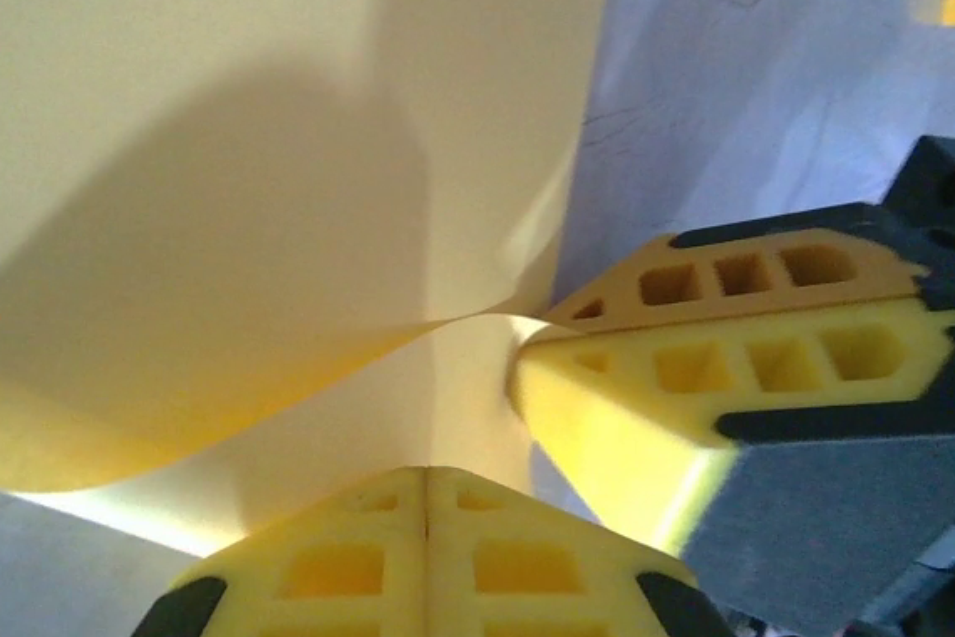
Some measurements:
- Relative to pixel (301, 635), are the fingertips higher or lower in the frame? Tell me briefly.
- In the frame, the fingertips appear higher than pixel (301, 635).
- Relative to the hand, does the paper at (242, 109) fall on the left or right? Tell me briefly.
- Confirmed: left.
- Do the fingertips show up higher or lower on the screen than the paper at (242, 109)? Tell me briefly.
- In the picture, the fingertips appear lower than the paper at (242, 109).
